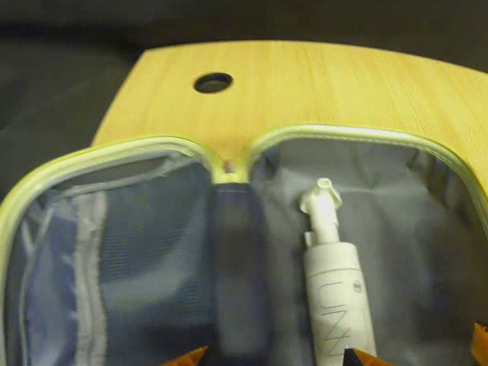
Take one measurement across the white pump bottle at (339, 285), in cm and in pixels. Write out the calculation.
Real size: about 4.5 cm
Endpoints: (306, 290), (364, 283)
Apparent size = sqrt((364 - 306)^2 + (290 - 283)^2) = 58 px
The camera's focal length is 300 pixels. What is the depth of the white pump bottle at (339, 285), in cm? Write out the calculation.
Depth = focal length * real size / apparent size = 300 * 4.5 / 58 = 23.3 cm
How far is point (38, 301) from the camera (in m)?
0.20
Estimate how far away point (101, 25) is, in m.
0.31
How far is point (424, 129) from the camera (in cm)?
37.0
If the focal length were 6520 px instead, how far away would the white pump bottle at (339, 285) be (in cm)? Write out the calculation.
Depth = focal length * real size / apparent size = 6520 * 4.5 / 58 = 505.9 cm
